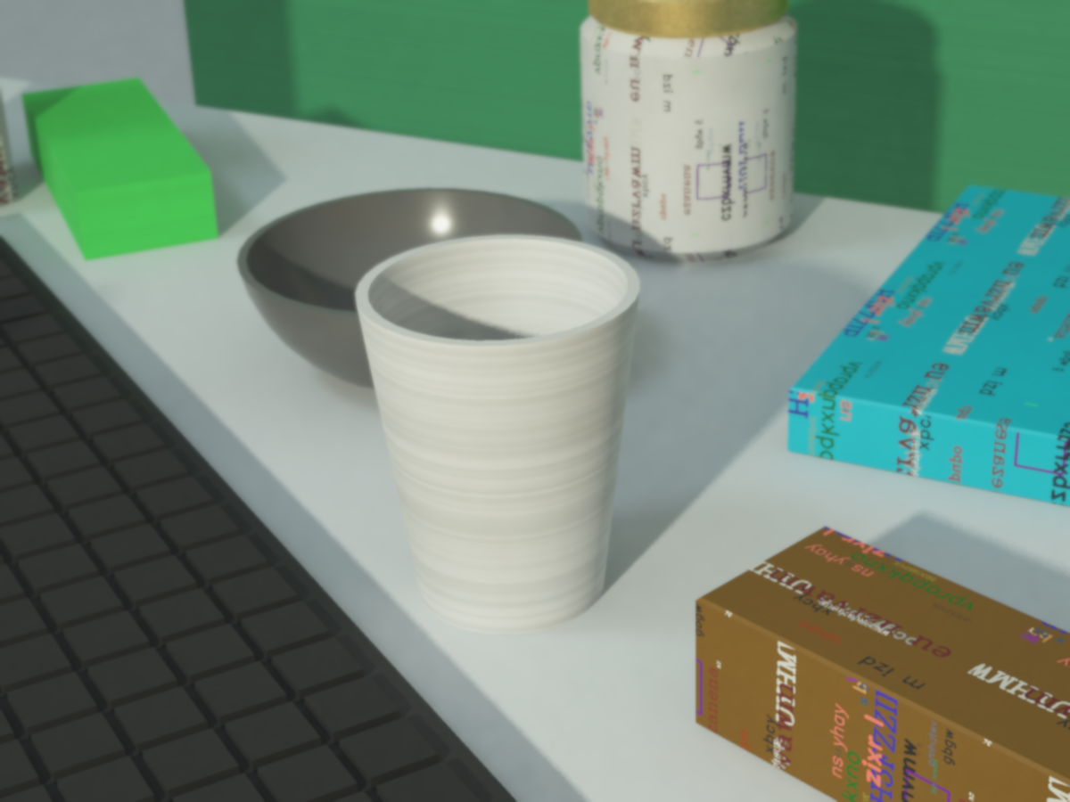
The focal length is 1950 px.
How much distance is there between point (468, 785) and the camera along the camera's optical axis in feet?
1.353

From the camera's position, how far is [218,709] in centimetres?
43.5

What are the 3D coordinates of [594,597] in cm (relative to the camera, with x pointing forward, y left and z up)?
(49.9, -1.5, -5.0)

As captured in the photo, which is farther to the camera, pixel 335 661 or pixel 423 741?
pixel 335 661

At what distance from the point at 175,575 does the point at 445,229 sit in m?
0.215

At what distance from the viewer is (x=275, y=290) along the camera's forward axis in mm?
634

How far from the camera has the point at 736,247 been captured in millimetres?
700

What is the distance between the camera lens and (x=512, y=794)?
0.432 metres

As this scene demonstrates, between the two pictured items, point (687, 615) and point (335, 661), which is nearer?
point (335, 661)

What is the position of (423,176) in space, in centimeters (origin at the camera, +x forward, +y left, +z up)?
(79.8, 4.6, 9.2)

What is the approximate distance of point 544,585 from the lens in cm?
48.3

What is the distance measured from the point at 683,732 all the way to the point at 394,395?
0.104 metres

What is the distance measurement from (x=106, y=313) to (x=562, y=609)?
0.856 ft

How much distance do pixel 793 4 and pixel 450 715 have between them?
561 mm

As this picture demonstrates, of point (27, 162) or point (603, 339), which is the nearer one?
point (603, 339)

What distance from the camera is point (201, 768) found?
416 millimetres

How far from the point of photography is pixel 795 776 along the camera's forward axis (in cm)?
43.2
